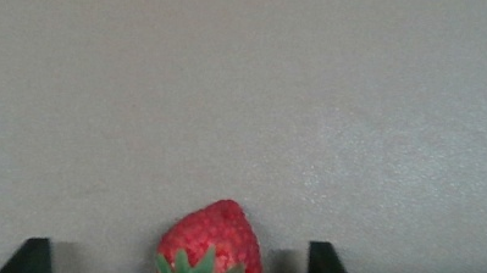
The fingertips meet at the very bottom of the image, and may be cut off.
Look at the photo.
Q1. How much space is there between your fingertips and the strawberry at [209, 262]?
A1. 0.040 m

